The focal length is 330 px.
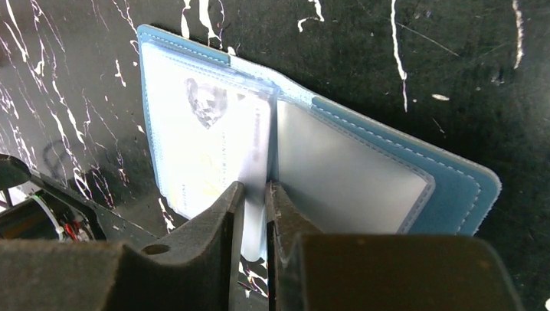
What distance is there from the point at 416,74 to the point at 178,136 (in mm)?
109

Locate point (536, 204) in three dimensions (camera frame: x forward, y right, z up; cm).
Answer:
(9.3, 7.3, -1.4)

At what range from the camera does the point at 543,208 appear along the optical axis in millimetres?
93

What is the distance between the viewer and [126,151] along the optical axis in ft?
0.744

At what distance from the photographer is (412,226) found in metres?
0.109

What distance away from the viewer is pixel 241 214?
0.129m

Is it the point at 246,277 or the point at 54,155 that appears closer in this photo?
the point at 246,277

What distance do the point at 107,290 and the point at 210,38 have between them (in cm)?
12.3

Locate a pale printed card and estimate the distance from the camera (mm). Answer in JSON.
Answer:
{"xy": [201, 146], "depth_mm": 152}

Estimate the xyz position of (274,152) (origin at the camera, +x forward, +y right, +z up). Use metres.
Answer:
(0.132, 0.000, 0.001)

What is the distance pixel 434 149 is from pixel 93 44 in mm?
193

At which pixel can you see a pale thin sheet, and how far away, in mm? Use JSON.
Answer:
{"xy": [254, 226], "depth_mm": 156}

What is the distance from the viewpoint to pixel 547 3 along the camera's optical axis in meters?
0.074

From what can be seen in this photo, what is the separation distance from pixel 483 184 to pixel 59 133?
12.64 inches

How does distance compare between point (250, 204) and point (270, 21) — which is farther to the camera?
point (250, 204)

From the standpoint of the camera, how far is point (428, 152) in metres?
0.100

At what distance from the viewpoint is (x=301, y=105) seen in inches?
4.63

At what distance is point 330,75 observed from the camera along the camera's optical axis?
0.113m
